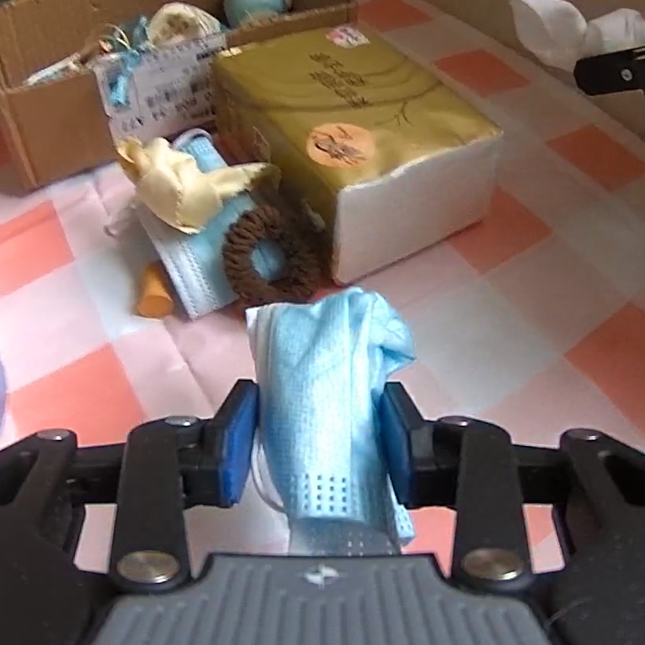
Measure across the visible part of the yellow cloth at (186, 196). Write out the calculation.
Actual size ≈ 3.1 cm
Endpoints: (179, 229), (195, 161)
Apparent size = sqrt((195 - 179)^2 + (229 - 161)^2) = 70 px
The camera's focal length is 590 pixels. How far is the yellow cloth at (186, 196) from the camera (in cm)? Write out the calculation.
Depth = focal length * actual size / apparent size = 590 * 3.1 / 70 = 26.1 cm
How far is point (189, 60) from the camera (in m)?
0.308
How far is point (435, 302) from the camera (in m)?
0.269
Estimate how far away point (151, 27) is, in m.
0.344
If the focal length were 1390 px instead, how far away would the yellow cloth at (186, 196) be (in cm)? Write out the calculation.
Depth = focal length * actual size / apparent size = 1390 * 3.1 / 70 = 61.6 cm
